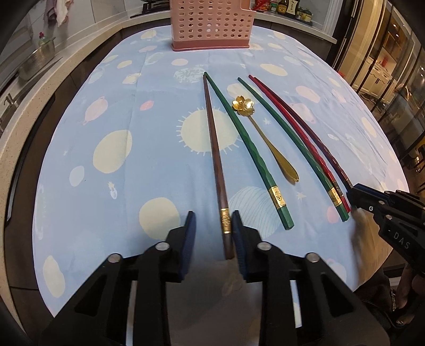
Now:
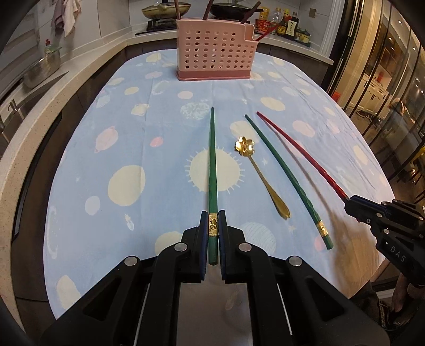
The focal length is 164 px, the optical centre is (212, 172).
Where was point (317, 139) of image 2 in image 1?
[322, 105]
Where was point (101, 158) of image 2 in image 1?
[90, 128]
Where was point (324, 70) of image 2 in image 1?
[327, 49]
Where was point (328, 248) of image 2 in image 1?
[343, 220]
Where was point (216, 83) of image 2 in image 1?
[213, 51]
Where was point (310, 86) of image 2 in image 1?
[313, 59]
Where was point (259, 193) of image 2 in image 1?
[261, 153]
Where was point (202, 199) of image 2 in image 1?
[194, 159]
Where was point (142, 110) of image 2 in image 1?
[134, 79]
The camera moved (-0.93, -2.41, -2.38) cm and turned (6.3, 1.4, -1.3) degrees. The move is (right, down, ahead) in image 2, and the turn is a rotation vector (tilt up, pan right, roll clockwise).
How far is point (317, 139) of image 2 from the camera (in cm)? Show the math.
Match in image 1: (322, 105)
Lens distortion: too large to triangulate
Depth ~ 25.2 cm
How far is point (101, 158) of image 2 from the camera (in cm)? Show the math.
Match in image 1: (90, 128)
Lens distortion: too large to triangulate
Depth ~ 19.1 cm
